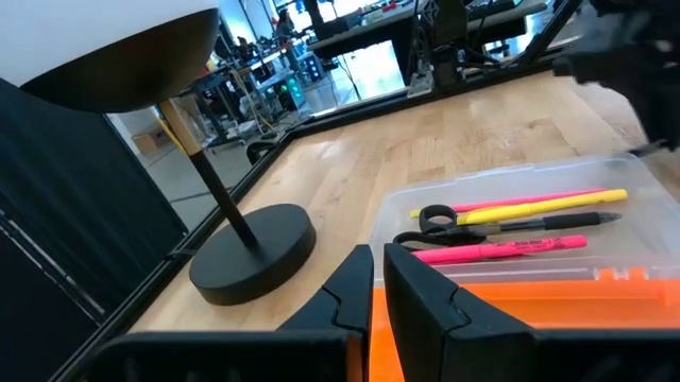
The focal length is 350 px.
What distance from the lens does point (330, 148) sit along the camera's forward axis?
66.5 cm

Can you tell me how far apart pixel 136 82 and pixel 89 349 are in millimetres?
282

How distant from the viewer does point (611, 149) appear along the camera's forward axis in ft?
1.16

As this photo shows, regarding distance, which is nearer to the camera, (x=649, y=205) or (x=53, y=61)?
(x=53, y=61)

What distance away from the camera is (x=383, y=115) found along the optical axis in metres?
0.72

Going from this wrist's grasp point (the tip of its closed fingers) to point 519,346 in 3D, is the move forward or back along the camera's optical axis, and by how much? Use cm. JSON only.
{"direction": "back", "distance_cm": 7.0}

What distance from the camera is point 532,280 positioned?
22.1 centimetres

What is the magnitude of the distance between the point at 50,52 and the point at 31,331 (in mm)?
1853

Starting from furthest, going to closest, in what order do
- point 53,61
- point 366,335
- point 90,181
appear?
point 90,181 > point 53,61 > point 366,335

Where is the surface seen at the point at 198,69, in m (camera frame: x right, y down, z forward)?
(-0.130, -0.113, 0.308)

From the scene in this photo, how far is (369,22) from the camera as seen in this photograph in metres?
1.10

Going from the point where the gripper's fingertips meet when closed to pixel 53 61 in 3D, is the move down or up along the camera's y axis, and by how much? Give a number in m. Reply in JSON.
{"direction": "up", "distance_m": 0.109}

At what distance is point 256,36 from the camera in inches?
166.32

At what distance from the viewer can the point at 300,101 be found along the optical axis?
451.1 cm

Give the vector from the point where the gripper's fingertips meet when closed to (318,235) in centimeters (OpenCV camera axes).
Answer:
(-4.0, 3.0, 31.0)

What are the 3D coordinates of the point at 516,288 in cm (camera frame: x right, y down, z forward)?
(11.4, 6.1, 22.5)

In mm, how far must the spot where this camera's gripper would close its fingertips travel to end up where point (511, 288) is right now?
160

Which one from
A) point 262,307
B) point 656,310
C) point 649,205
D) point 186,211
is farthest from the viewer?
point 186,211

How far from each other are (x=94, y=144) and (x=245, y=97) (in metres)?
2.30

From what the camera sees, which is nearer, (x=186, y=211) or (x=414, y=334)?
(x=414, y=334)

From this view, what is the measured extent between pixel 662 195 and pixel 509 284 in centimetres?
16.3

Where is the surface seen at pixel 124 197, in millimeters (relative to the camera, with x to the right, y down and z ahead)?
(-1337, 20, 2094)

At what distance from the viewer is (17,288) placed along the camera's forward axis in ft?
4.87

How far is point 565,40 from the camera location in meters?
0.63

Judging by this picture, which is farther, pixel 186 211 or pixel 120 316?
pixel 186 211

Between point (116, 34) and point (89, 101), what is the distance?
6.7cm

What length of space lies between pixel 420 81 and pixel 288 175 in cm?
36.5
